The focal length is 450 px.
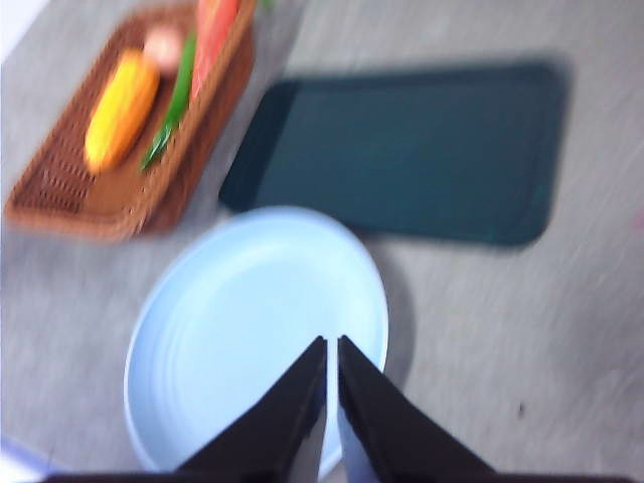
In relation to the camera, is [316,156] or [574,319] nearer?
[574,319]

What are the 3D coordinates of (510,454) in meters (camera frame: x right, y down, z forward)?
(0.094, 0.112, 0.237)

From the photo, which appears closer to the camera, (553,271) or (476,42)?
(553,271)

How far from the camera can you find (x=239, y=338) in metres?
0.332

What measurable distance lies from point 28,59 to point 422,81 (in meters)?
0.687

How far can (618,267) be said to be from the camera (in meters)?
0.257

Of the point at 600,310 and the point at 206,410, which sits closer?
the point at 600,310

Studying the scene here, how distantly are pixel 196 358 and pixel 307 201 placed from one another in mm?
147

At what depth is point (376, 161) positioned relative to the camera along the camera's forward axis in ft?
1.167

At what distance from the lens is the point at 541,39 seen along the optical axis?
349 mm

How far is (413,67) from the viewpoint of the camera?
1.262 ft

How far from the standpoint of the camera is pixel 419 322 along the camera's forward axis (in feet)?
0.944

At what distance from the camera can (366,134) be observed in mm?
372

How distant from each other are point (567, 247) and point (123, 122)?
0.425 m

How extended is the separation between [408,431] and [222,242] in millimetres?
302

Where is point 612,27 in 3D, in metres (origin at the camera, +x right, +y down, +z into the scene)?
(0.206, -0.155, 0.331)

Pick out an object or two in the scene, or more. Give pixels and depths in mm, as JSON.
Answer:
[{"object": "blue plate", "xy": [251, 323], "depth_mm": 335}, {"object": "brown wicker basket", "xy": [60, 191], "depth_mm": 467}, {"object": "orange-yellow corn", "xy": [122, 109], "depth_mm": 471}, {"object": "flat black tray", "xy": [412, 151], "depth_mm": 346}]

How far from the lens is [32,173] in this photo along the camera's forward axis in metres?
0.450
